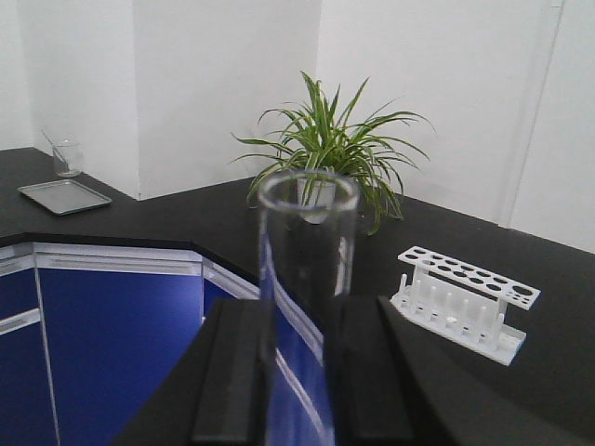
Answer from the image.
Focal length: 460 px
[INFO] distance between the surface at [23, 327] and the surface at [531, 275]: 4 ft
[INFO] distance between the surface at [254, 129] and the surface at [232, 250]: 2 ft
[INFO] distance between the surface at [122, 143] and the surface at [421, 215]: 3 ft
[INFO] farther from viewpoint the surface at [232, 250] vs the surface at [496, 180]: The surface at [496, 180]
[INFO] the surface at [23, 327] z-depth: 4 ft
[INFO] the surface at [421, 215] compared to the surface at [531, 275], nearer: The surface at [531, 275]
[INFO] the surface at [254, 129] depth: 5 ft
